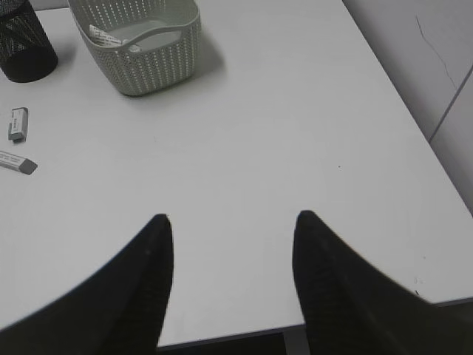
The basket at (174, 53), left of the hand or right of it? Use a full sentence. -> To line up with the basket at (174, 53), the gripper must shift left.
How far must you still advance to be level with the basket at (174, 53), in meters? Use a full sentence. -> In the gripper's forward direction, the gap from the tips to the basket at (174, 53) measures 0.381 m.
